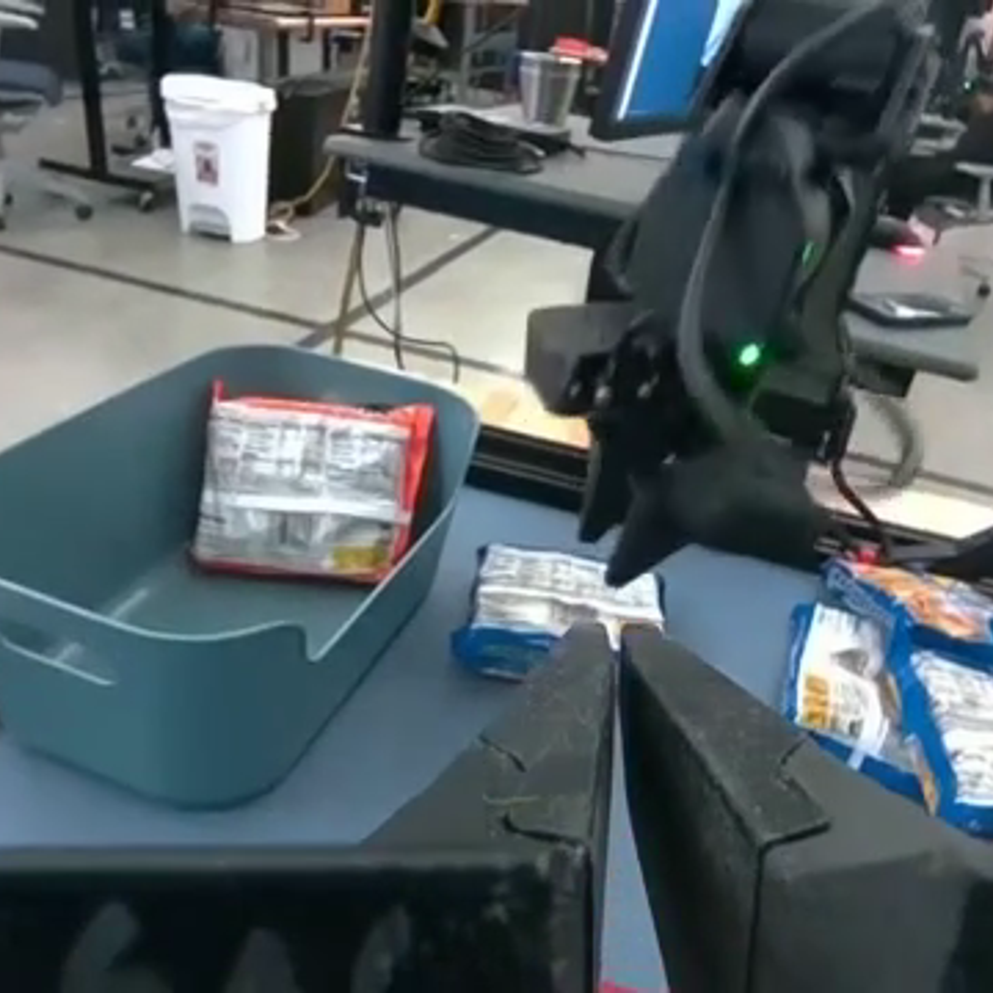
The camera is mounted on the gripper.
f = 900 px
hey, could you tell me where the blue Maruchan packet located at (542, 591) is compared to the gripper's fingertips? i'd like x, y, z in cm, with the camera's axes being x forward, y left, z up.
(42.9, 0.6, -3.3)
